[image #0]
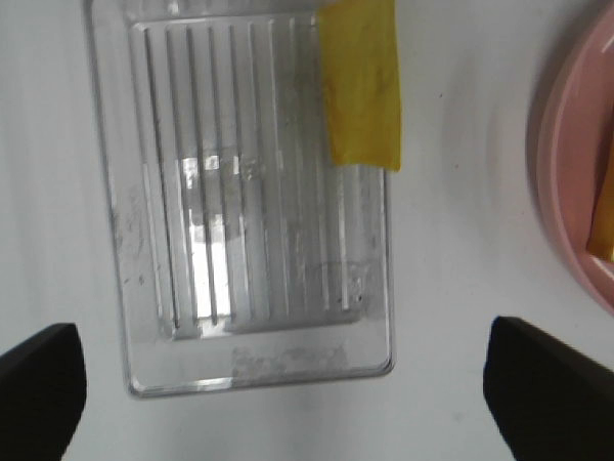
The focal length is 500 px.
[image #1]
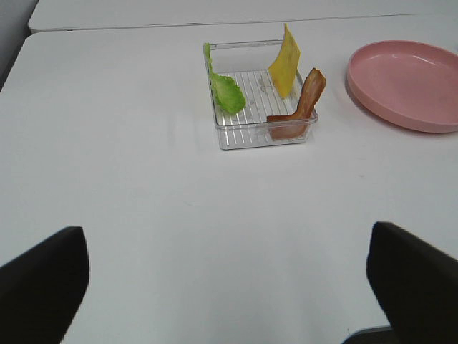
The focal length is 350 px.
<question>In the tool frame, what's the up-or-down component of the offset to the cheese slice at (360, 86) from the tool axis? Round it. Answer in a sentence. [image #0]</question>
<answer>Shift 5 cm up to line up.</answer>
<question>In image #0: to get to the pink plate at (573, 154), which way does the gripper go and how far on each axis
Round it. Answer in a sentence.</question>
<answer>It's 16 cm right, 1 cm up and 17 cm forward.</answer>
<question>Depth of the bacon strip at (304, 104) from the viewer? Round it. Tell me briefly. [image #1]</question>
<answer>47 cm or so.</answer>
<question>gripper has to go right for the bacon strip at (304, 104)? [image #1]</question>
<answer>Yes</answer>
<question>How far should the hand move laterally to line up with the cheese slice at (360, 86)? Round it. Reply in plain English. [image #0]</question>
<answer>4 cm right to line up with the cheese slice at (360, 86).</answer>
